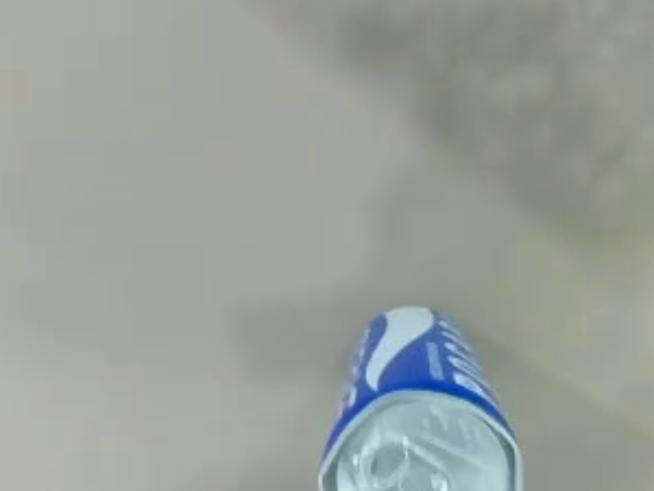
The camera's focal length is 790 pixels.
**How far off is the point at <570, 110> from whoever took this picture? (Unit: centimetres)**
30.2

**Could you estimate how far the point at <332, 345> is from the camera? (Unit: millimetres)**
322

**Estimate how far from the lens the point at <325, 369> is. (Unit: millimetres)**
323

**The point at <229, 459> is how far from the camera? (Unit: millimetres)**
331

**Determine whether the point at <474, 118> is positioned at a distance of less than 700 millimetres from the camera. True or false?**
True

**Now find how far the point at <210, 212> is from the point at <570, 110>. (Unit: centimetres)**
15.0

